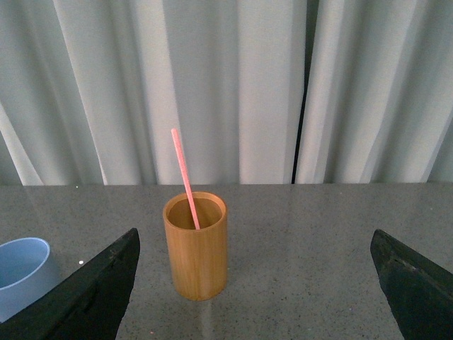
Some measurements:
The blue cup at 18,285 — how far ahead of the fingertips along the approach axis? ~0.112 m
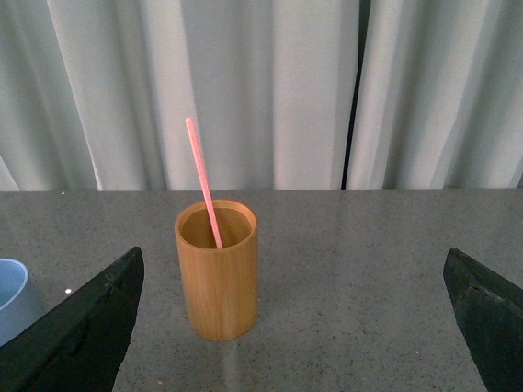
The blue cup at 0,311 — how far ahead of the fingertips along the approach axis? ~0.120 m
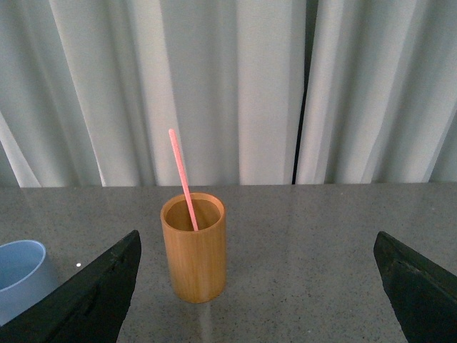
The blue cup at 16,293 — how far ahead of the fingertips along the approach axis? ~0.111 m
